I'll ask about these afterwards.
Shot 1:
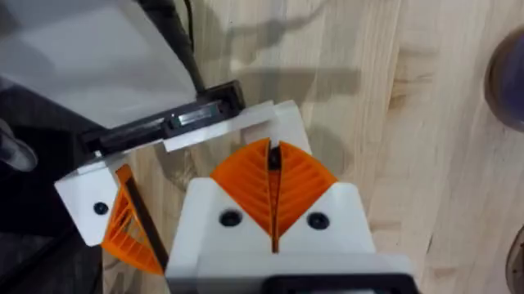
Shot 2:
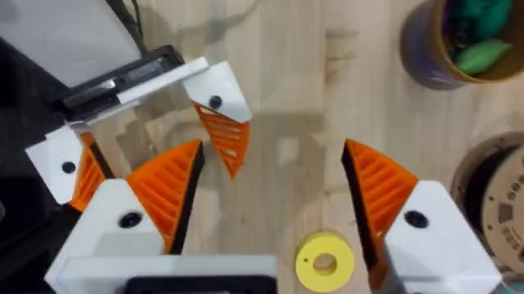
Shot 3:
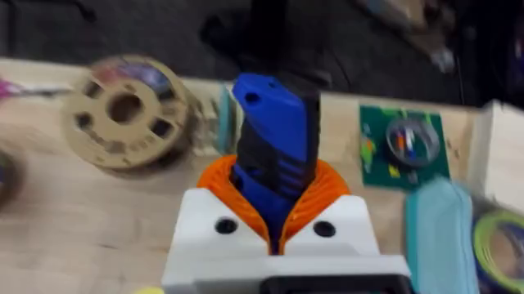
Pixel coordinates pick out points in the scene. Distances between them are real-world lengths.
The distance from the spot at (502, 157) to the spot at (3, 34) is 2005 mm.
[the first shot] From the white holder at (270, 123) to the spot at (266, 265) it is 102 mm.
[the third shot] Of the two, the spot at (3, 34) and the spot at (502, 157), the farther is the spot at (3, 34).
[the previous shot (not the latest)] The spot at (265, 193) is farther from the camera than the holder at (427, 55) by 75 mm.
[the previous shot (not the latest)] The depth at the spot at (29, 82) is 1199 mm.
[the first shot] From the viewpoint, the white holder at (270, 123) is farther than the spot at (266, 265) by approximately 84 mm.
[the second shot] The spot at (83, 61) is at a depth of 198 mm.
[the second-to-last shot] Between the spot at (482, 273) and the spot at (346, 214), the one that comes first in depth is the spot at (482, 273).
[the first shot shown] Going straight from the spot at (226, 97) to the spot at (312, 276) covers 112 mm.
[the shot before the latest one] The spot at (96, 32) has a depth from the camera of 188 mm.
